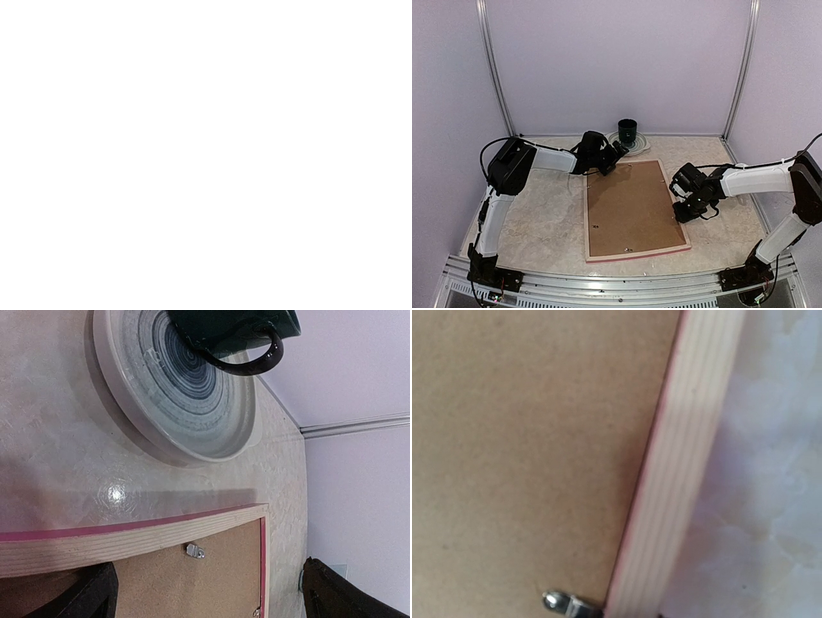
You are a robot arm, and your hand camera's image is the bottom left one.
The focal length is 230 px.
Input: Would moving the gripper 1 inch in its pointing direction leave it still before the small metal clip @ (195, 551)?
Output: Yes.
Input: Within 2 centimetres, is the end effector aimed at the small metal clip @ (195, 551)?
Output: No.
